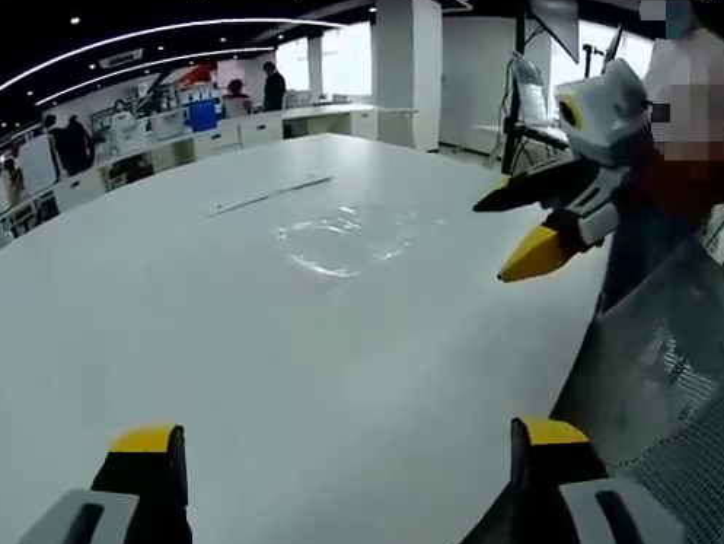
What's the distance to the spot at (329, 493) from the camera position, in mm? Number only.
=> 160
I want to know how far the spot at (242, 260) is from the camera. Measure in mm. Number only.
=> 401
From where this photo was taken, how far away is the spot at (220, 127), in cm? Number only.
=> 216.2
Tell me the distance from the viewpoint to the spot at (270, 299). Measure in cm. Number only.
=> 33.2
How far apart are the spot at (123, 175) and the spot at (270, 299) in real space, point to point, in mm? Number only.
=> 4587
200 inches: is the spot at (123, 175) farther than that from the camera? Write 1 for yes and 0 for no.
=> 0
